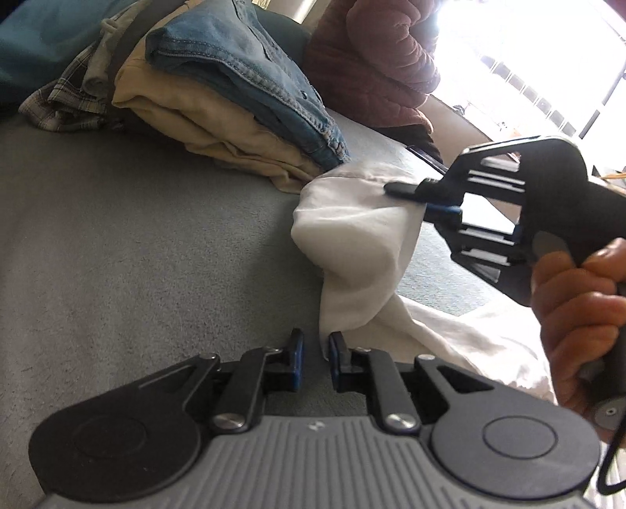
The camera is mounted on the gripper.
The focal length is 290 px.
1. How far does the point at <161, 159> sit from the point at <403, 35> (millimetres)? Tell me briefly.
The real-world distance between the point at <403, 35> and the point at <161, 159> is approximately 559 millimetres.
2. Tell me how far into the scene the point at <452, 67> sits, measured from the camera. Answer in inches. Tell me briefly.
From the lens, the point at <452, 67> is about 60.7 inches away.
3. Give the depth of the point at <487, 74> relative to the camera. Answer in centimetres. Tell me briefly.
The distance between the lens and the point at <487, 74> is 144.3 centimetres.
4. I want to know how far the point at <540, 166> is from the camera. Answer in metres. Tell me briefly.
In this image, the depth of the point at <540, 166> is roughly 0.118 metres.
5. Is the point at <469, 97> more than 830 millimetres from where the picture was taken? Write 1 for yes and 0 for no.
1
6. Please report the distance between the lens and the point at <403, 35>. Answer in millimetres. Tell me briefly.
The z-distance from the camera to the point at <403, 35> is 442 millimetres.
